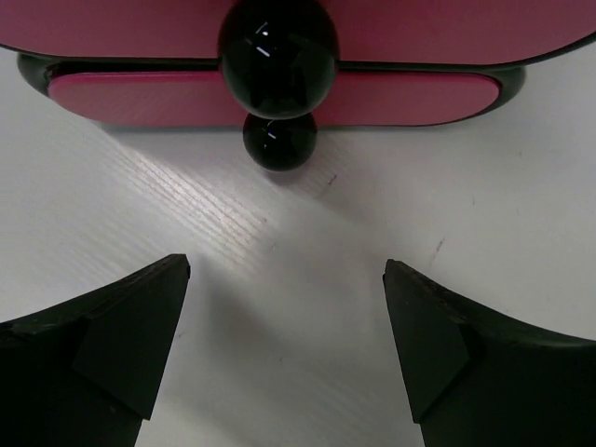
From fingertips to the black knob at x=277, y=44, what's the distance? Approximately 8.8 centimeters.
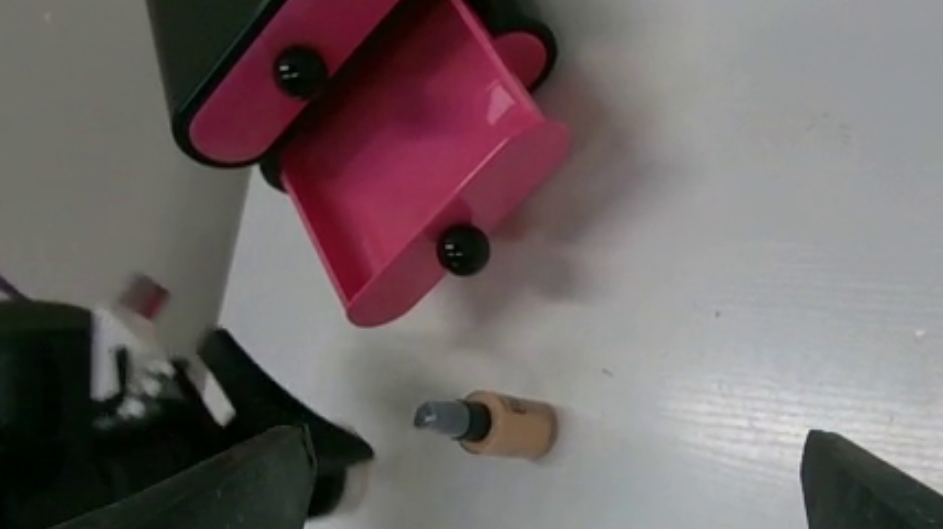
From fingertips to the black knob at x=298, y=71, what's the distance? Approximately 39.9 centimeters.
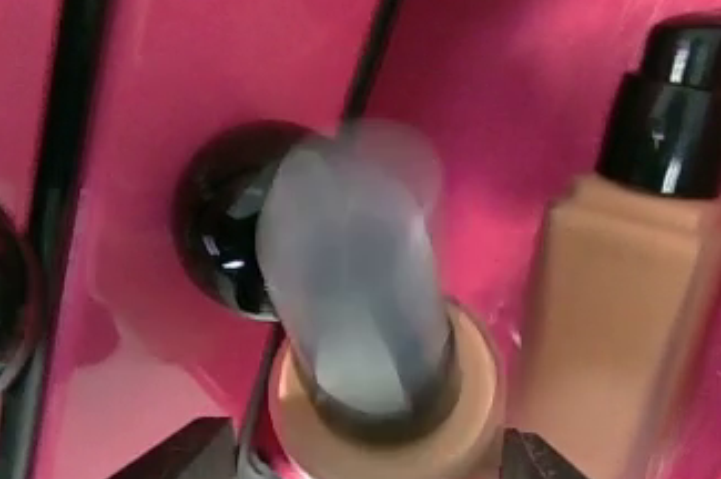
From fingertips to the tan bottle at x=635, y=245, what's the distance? Approximately 5.9 centimeters.
